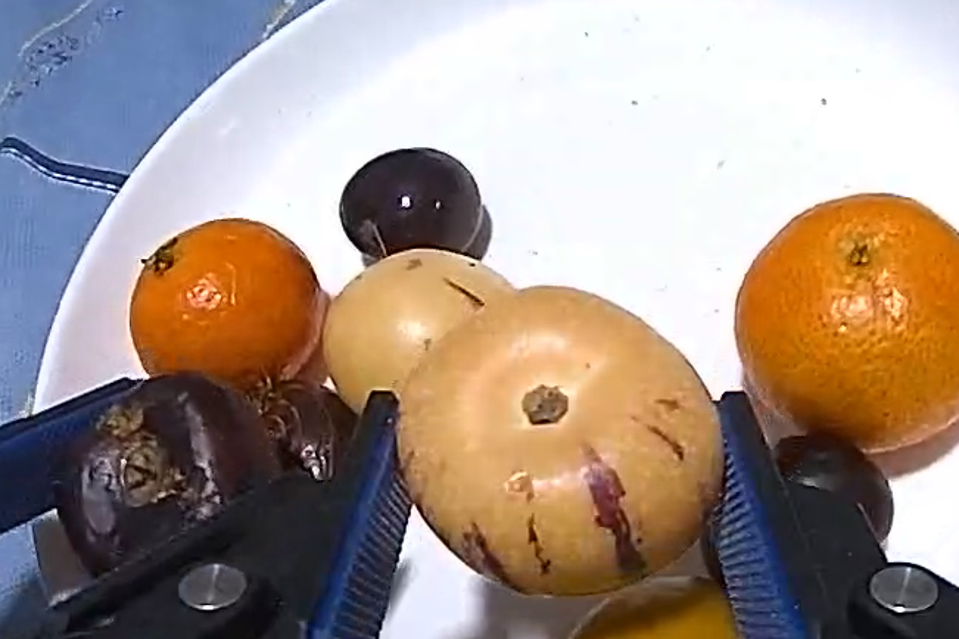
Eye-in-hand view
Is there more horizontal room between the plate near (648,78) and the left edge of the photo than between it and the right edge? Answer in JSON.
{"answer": "yes"}

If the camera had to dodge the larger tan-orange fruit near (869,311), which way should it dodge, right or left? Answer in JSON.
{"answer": "left"}

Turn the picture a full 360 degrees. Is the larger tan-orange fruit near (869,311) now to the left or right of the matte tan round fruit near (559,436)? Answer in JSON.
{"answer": "right"}

